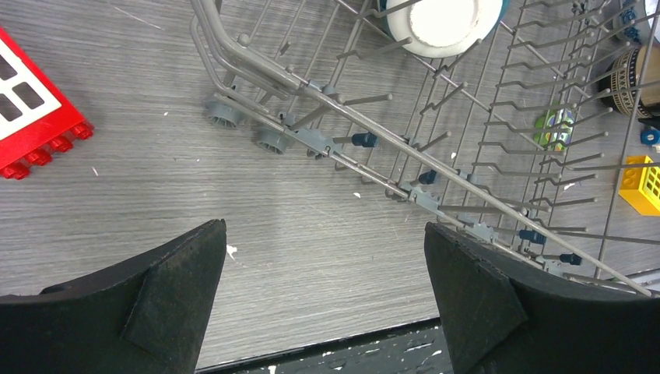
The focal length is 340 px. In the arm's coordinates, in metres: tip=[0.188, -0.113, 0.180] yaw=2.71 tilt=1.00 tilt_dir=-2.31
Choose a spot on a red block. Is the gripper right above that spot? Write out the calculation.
Red block: pixel (42, 122)
Spot straight below the gripper: (245, 219)
Error right in the picture: about -0.142 m
Error up in the picture: about 0.067 m
Picture right, in the arm's axes = (cos(yaw), sin(yaw)) = (cos(2.71), sin(2.71)) = (-0.908, 0.418)
Picture up, in the arm's axes = (-sin(yaw), cos(yaw)) = (-0.418, -0.908)
Move = error right * picture right + error up * picture up = -0.142 * (-0.908, 0.418) + 0.067 * (-0.418, -0.908) = (0.101, -0.120) m
Goal = tip + move = (0.188, -0.113) + (0.101, -0.120) = (0.289, -0.233) m
Distance to move = sqrt(0.101^2 + (-0.120)^2) = 0.157 m
Lined up (within 0.02 m)? 0.157 >= 0.02, so no
